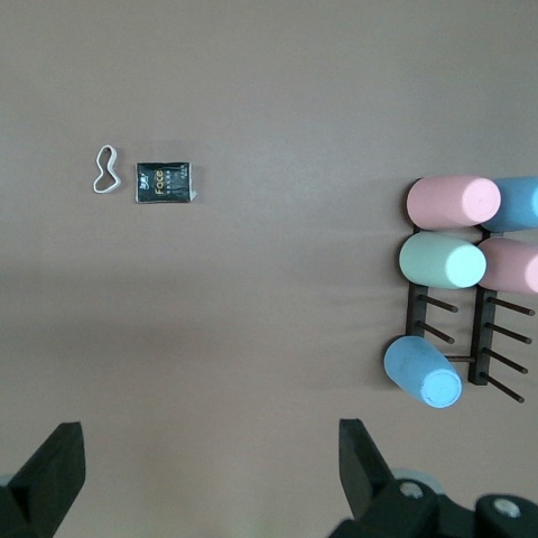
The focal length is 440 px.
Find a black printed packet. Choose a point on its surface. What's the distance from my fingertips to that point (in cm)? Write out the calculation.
Where the fingertips would meet: at (211, 428), depth ≈ 16.4 cm
Black printed packet: at (161, 182), depth ≈ 59.2 cm
Forward = object depth - fingertip depth = 59.2 - 16.4 = 42.8 cm
Right of the fingertips ≈ -9.6 cm
Down from the fingertips ≈ -18.1 cm
Distance = √(forward² + right² + down²) = √(42.8² + (-9.6)² + (-18.1)²) = 47.5 cm
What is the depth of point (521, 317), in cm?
65.8
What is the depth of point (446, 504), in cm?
10.4
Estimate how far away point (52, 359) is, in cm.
64.3
